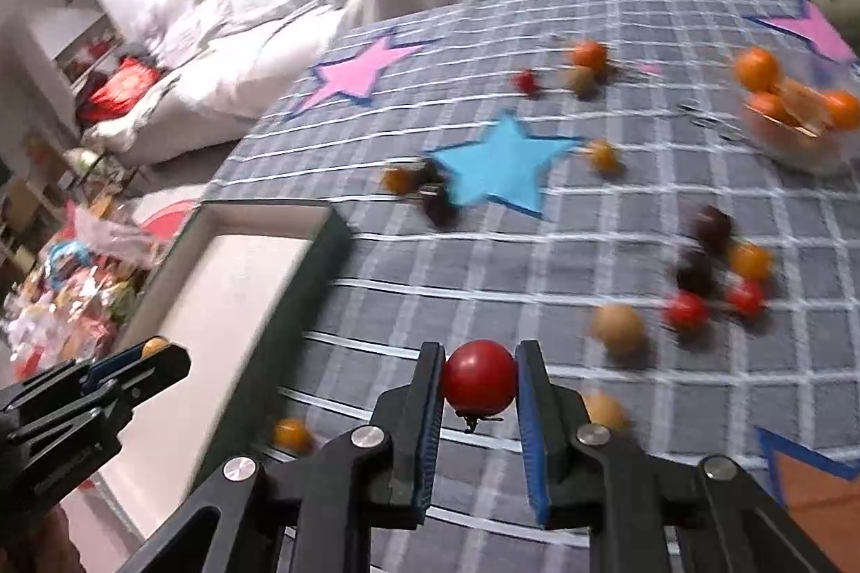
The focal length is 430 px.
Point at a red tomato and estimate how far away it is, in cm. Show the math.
Location: (480, 377)
Edge pixels: (456, 349), (504, 409)
Size in the image = √((504 - 456)² + (409 - 349)²) = 77 px
Actual size ≈ 2.0 cm
Distance = focal length × actual size / size in the image = 430 × 2.0 / 77 = 11.2 cm
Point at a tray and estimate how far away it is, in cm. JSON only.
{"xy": [338, 227], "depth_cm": 30.7}
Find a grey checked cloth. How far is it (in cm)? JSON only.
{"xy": [557, 220], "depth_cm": 27.5}
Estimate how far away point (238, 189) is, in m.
0.443
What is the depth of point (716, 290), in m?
0.211
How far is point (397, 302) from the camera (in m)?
0.272
